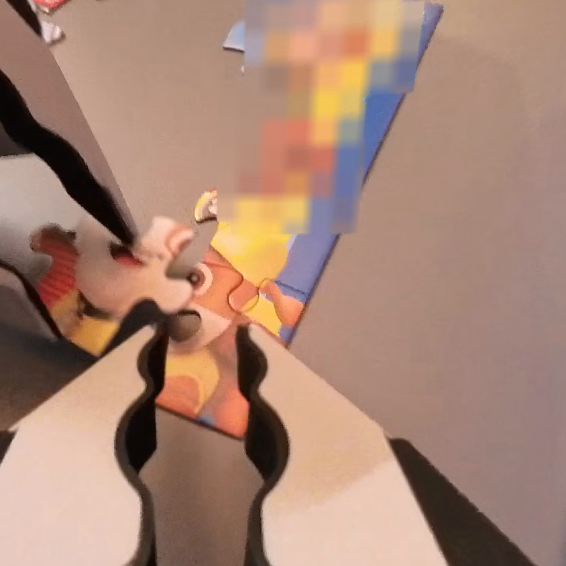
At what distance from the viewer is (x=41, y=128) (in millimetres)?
162

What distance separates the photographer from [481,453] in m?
0.170

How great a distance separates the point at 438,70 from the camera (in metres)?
0.271

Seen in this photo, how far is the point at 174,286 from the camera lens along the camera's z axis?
18.3 cm

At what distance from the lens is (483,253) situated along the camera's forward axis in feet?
0.702

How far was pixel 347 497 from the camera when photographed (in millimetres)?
79
